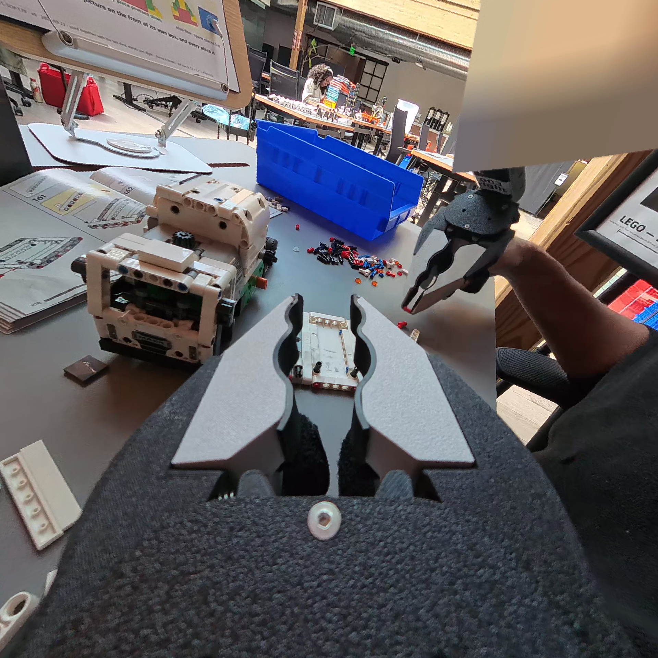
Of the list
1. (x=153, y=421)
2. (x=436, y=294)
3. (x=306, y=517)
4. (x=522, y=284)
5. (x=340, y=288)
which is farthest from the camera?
(x=522, y=284)

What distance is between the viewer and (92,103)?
110.73 inches

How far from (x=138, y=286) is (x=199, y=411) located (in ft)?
0.455

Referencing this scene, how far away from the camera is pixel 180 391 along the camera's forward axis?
0.267 feet

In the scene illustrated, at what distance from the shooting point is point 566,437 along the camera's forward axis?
0.276 metres

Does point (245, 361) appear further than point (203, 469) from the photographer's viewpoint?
Yes

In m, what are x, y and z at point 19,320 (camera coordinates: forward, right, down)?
(0.184, -0.207, -0.005)

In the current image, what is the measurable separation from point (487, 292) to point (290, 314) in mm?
473

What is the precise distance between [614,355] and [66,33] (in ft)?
2.335

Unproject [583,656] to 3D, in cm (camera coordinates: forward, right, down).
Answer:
(3.7, 3.4, 4.3)

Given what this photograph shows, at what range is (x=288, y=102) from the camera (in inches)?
115.36

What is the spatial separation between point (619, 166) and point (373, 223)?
0.563 meters

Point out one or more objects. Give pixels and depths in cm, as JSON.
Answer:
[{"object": "open instruction booklet", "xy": [39, 228], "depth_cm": 25.3}, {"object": "blue bin", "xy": [338, 181], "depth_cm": 46.5}, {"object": "dark tile", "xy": [86, 368], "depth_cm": 17.4}]

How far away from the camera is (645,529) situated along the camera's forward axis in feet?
0.612

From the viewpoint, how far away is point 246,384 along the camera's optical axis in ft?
0.275

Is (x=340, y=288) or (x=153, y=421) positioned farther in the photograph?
(x=340, y=288)

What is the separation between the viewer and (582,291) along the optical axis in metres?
0.351

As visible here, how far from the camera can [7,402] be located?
0.150 meters
